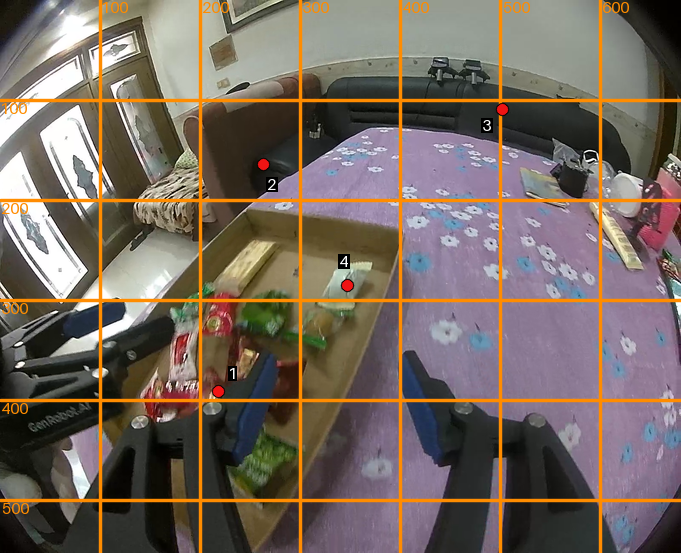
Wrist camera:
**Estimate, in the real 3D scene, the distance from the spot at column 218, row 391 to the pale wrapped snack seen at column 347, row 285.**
135 mm

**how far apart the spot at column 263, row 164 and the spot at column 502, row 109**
1263 mm

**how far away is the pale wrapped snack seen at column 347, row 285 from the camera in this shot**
226 mm

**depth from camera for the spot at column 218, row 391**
158 mm

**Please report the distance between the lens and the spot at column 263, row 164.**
1205 mm

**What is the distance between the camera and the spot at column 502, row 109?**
874 mm

